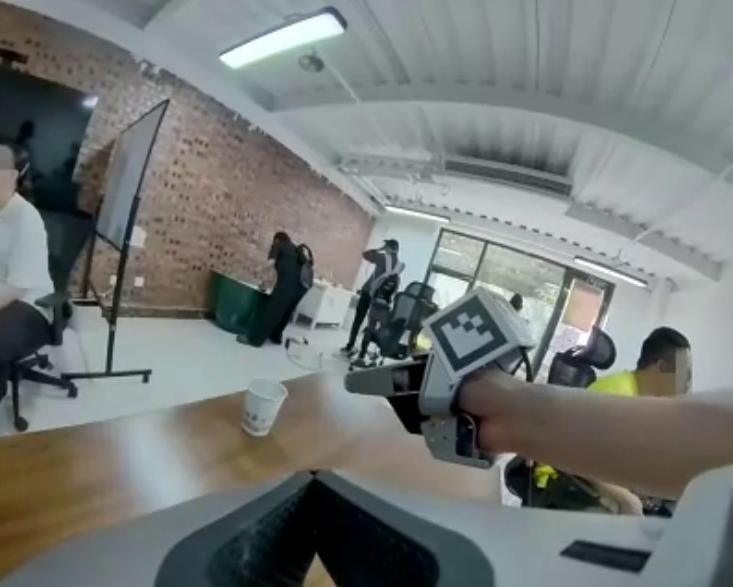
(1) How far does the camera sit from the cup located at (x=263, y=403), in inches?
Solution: Its depth is about 16.6 in.
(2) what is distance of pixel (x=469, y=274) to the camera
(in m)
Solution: Looks like 5.067 m.
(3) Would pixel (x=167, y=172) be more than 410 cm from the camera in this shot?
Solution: No.
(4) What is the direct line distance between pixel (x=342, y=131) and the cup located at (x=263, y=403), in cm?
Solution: Straight line: 388.7 cm.
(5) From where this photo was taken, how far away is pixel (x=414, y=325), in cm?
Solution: Looks like 297.5 cm.
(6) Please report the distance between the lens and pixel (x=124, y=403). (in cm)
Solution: It's 112.0 cm away.
